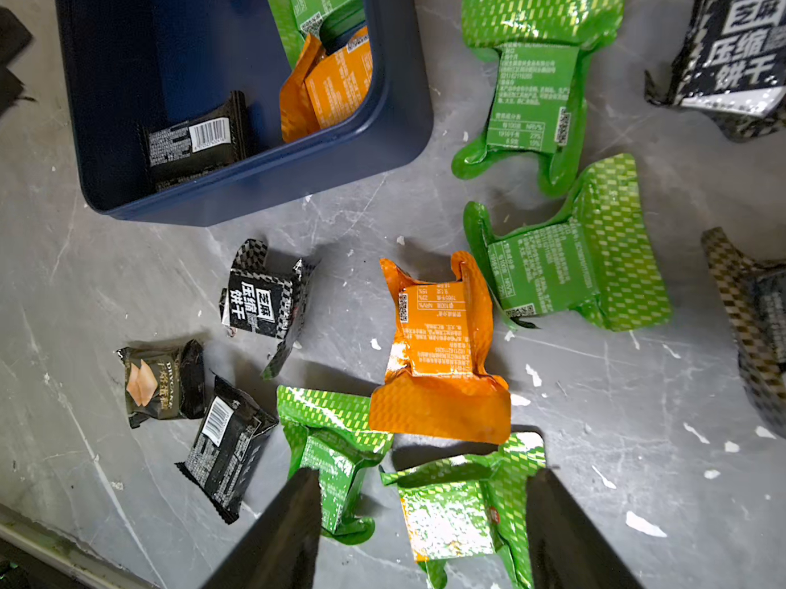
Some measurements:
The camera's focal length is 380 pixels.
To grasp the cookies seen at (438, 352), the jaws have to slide right.
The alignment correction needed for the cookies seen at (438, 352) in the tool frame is 1 centimeter right and 3 centimeters down.
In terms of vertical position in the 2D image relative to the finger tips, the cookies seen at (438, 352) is further up.
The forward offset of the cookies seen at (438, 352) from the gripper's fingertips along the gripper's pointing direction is 9 centimeters.
